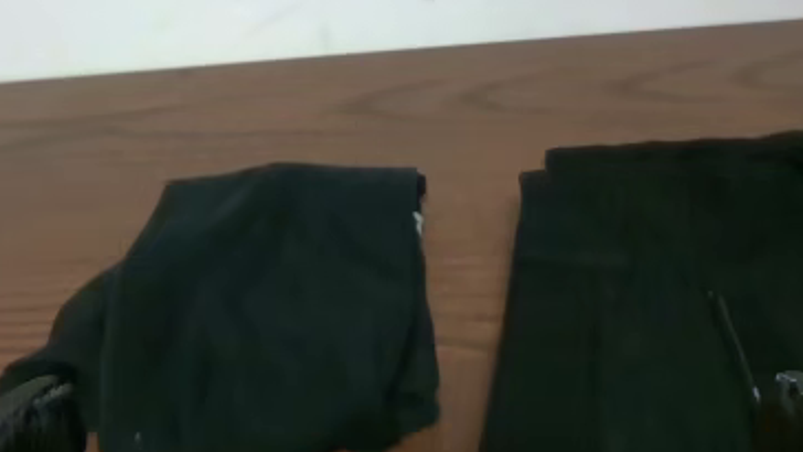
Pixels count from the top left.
Counting only the direction the gripper points, the black cloth at (243, 347) is ahead of the jaw tips by 158 millimeters.
To line up with the black cloth at (243, 347), the gripper must shift left.
